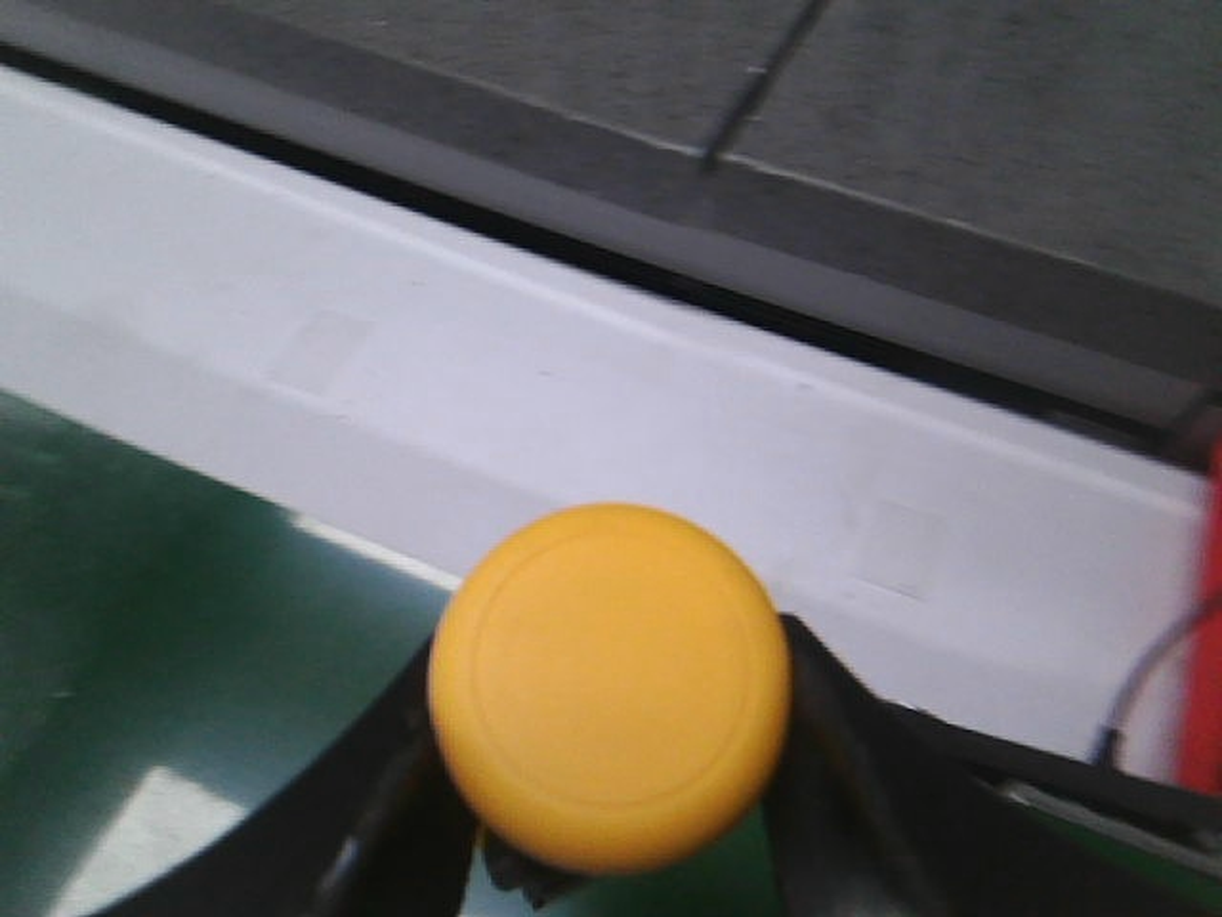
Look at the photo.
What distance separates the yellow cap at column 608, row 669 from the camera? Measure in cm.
9.8 cm.
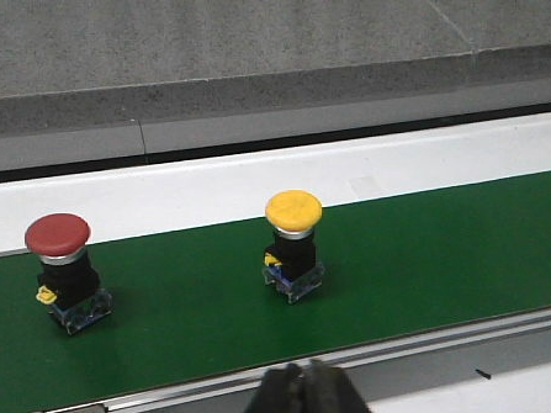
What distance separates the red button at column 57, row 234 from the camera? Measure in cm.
37.3 cm.
